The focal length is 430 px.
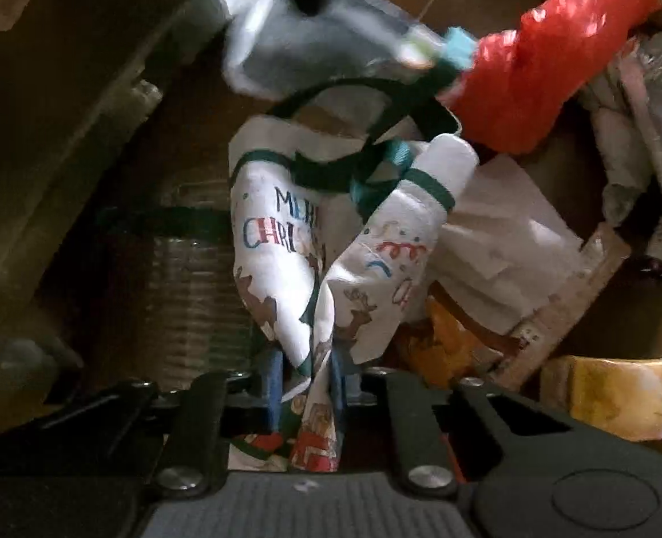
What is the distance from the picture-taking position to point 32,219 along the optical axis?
176 millimetres

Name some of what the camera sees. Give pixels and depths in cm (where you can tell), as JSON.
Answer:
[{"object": "yellow bottle", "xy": [636, 400], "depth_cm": 14.5}, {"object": "red plastic bag", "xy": [539, 63]}]

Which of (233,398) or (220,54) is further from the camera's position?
(220,54)

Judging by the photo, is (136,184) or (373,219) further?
(136,184)

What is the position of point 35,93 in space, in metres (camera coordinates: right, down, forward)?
(-0.124, -0.074, 0.139)

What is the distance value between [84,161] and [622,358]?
1.041ft

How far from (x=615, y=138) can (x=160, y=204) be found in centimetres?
28.3

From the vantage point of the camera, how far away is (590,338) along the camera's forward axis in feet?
0.674

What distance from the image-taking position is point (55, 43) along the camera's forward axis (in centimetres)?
13.5

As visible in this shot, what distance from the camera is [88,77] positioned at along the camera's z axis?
0.517ft

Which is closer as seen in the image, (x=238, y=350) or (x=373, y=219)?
(x=373, y=219)

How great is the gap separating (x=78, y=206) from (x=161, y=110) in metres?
0.089

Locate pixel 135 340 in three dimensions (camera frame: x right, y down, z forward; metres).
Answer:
(-0.111, 0.042, 0.227)

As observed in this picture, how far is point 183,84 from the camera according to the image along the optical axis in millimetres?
261

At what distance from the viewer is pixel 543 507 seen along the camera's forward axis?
0.171ft

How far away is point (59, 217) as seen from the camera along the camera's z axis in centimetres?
20.0

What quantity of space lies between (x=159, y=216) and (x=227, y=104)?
8.3 centimetres

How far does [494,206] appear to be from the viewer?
0.709ft
